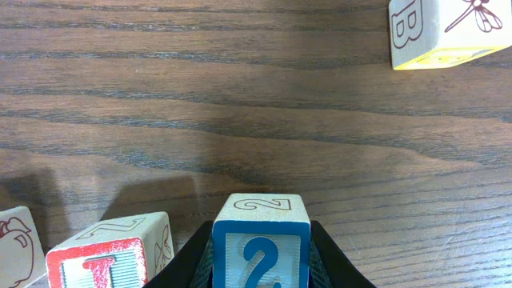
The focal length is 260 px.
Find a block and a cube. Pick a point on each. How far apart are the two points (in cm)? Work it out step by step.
Block: pixel (262, 227), depth ≈ 7.9 cm
Cube: pixel (118, 253), depth ≈ 8.0 cm
Gap across the image ≈ 4.5 cm
Depth gap = 8.0 - 7.9 = 0.1 cm
Straight-line distance = √(gap across the image² + depth gap²) = √(4.5² + 0.1²) = 4.5 cm
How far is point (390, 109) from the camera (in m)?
0.12
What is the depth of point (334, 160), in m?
0.12
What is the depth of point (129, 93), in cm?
11.0
